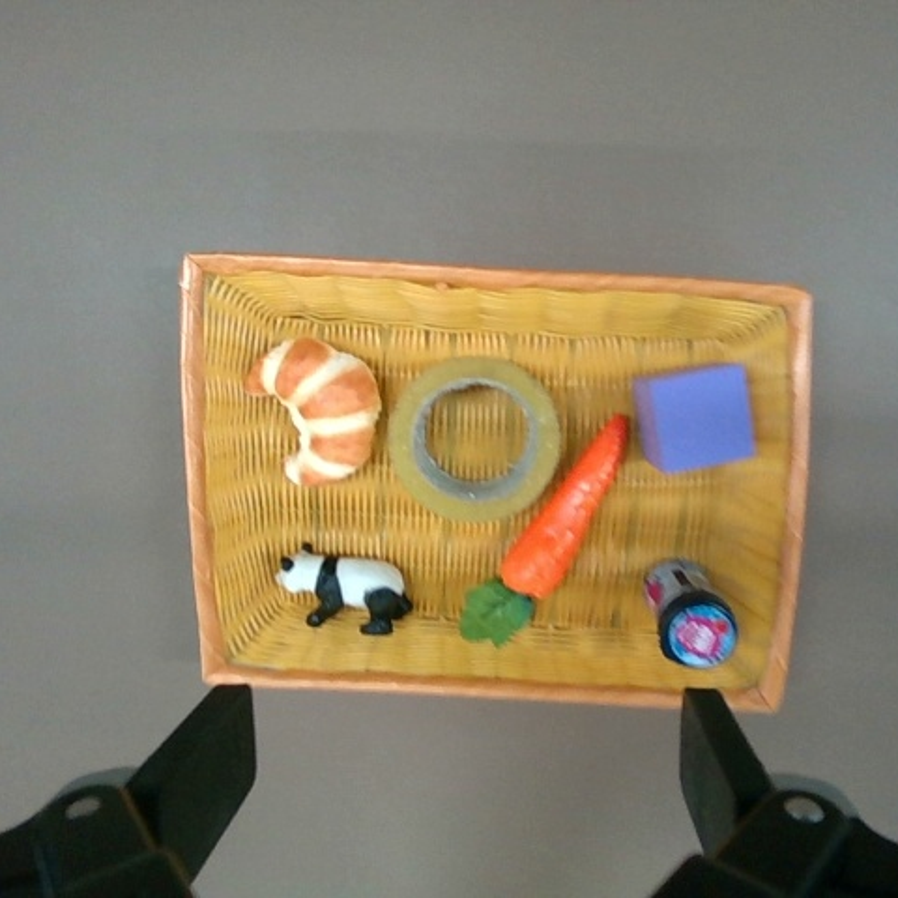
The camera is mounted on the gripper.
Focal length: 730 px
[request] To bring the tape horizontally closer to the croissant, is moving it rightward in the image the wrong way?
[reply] yes
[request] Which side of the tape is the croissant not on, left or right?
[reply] right
